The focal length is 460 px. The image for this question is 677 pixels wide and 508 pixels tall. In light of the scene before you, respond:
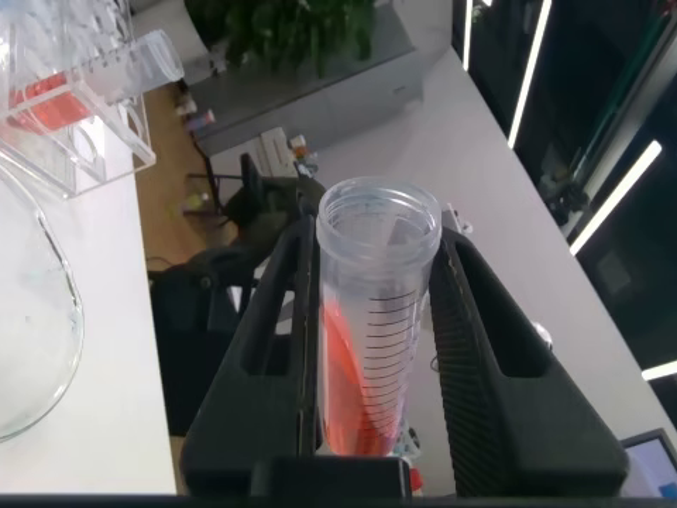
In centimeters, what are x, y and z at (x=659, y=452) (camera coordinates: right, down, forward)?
(170.7, 105.4, 239.9)

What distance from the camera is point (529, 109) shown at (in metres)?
4.623

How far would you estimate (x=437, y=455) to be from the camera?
2.737 m

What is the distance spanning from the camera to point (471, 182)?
346.4cm

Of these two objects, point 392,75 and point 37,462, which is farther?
point 392,75

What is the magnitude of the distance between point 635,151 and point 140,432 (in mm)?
4533

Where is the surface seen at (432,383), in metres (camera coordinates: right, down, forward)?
(0.597, 0.823, 2.907)

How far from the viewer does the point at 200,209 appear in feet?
9.427

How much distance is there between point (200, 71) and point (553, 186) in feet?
10.570

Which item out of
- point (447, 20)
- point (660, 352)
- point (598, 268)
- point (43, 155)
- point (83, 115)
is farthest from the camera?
point (598, 268)

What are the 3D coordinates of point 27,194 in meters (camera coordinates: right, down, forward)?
(-0.201, -0.039, 0.293)

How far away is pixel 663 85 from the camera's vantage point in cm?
317.7

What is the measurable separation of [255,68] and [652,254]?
3.661 m

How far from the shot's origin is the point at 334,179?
3702 mm

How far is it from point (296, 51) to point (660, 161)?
9.758 ft

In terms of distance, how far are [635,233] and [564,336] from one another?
177.5 centimetres

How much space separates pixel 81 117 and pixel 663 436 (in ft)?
10.029

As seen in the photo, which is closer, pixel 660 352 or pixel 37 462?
pixel 37 462

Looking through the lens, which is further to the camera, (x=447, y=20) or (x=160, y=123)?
(x=447, y=20)

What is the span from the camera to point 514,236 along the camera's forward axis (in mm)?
3262

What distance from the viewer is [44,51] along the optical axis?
0.348m

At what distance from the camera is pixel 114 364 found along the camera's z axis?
0.314 m

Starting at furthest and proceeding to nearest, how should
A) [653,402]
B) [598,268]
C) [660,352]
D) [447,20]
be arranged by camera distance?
[598,268]
[660,352]
[447,20]
[653,402]
